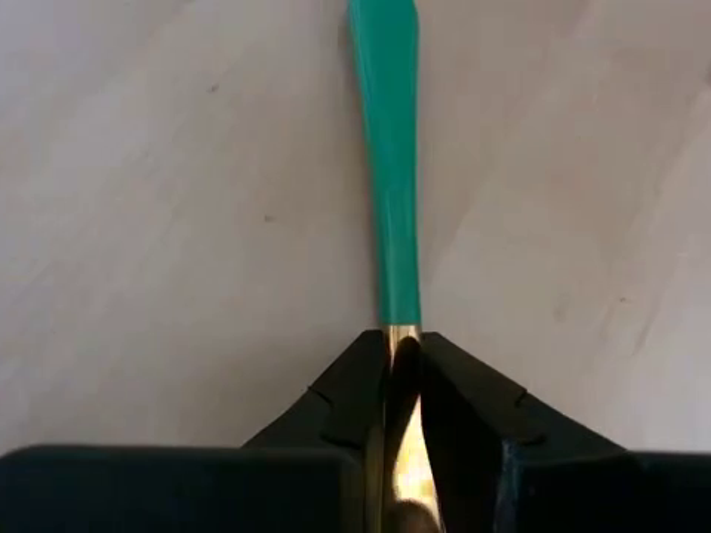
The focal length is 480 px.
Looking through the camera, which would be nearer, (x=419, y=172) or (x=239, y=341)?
(x=239, y=341)

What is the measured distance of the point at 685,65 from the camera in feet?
0.532

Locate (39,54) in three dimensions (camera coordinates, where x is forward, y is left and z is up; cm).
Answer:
(11.0, 7.4, 5.0)

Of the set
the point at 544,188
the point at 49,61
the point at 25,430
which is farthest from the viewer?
the point at 544,188

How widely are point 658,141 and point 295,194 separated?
114mm

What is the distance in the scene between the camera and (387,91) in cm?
12.0

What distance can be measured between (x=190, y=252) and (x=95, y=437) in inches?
1.64

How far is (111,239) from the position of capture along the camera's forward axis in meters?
0.102

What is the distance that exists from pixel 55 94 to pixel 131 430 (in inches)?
3.07

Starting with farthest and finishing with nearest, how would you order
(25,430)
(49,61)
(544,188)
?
1. (544,188)
2. (49,61)
3. (25,430)

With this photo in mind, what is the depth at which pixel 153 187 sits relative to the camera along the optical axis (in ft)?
0.352

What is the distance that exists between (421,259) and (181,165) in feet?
0.200

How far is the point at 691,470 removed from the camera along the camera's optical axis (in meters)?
0.034

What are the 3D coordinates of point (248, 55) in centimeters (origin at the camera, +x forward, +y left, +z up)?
(12.3, 2.8, 5.4)

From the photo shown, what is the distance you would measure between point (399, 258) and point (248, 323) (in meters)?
0.037

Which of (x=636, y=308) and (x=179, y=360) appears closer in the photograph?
(x=179, y=360)

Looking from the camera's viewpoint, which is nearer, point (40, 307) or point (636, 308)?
point (40, 307)

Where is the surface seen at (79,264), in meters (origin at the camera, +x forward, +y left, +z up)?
(0.099, 0.058, 0.000)

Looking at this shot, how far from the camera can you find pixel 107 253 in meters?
0.101

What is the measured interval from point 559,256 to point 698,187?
0.058 metres

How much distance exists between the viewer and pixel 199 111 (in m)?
0.115

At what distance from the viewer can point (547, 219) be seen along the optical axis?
130 millimetres

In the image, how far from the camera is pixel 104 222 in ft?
0.337
